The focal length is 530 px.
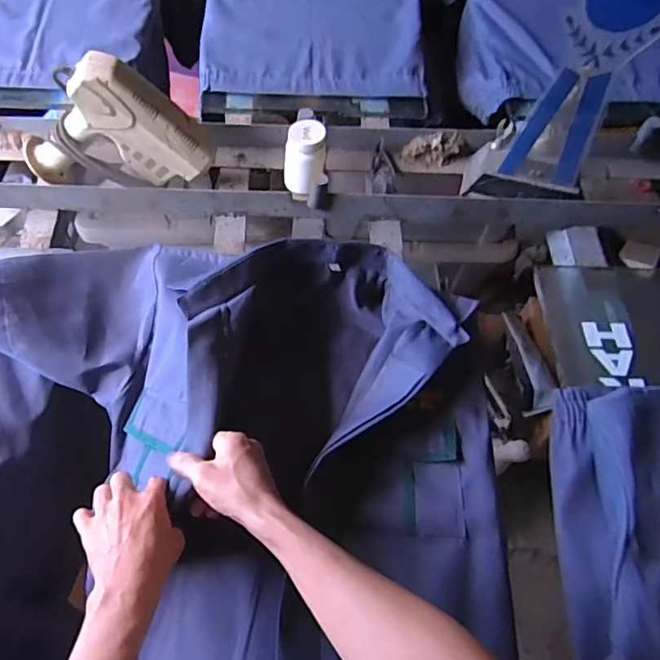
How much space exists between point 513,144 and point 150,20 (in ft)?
2.542

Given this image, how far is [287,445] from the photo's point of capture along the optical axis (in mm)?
605

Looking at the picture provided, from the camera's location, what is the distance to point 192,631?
1.677 feet

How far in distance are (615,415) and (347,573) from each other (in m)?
0.404

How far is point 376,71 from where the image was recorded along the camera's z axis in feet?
3.484

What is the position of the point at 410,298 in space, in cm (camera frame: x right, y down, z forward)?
(9.7, -3.7, 71.2)

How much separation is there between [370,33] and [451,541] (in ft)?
3.205

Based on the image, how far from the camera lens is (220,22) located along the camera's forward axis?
111.0 centimetres

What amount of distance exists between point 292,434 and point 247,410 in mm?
68

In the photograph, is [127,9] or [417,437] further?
[127,9]

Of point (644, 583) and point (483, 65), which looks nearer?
point (644, 583)

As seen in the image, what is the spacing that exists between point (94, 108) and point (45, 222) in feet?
0.641

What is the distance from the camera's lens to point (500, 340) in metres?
1.426

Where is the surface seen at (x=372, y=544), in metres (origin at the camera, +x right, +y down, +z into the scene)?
(0.045, 0.244, 0.588)

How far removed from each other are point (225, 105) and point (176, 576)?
2.699 ft

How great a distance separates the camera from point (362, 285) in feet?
2.425

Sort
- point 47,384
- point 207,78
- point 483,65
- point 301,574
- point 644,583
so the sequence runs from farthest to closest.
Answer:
1. point 483,65
2. point 207,78
3. point 47,384
4. point 644,583
5. point 301,574

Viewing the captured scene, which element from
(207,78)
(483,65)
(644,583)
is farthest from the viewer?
(483,65)

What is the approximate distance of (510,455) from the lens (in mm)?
1355

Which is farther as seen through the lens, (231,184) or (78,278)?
(231,184)

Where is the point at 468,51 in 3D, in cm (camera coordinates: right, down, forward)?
(26.1, -54.9, 119.0)

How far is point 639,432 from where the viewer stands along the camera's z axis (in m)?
0.654

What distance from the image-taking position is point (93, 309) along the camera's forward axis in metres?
0.655
